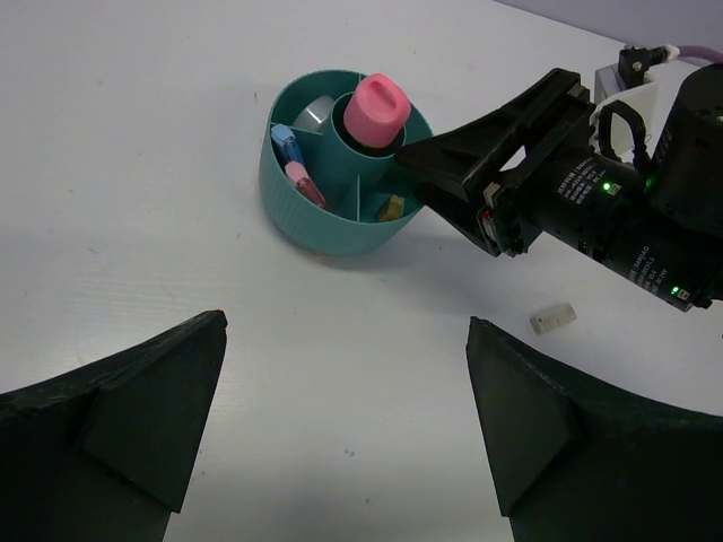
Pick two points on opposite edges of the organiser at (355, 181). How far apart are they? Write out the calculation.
Real span ≈ 11.3 cm
Edge pixels: (262, 152), (404, 172)
Span in the image = sqrt((404 - 262)^2 + (172 - 152)^2) = 143 px
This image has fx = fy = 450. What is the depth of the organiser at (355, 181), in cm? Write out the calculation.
Distance = focal length * real span / span in the image = 450 * 11.3 / 143 = 35.6 cm
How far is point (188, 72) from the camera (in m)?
0.439
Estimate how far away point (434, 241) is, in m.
0.469
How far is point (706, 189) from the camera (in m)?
0.189
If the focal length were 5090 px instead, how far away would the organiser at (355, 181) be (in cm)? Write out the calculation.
Distance = focal length * real span / span in the image = 5090 * 11.3 / 143 = 402.2 cm
